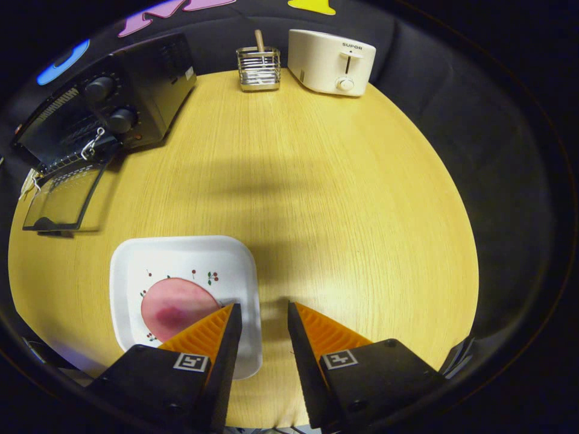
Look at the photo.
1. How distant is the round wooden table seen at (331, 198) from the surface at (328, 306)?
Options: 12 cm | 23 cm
12 cm
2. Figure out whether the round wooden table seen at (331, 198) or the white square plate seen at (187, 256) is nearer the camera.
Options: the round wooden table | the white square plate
the white square plate
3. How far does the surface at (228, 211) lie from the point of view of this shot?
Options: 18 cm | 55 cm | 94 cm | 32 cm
18 cm
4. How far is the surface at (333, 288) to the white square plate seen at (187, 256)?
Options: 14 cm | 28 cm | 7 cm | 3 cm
14 cm
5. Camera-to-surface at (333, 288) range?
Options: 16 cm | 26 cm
16 cm
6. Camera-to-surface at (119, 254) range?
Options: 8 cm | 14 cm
14 cm
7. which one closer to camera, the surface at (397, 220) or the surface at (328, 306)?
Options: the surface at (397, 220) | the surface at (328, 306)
the surface at (328, 306)
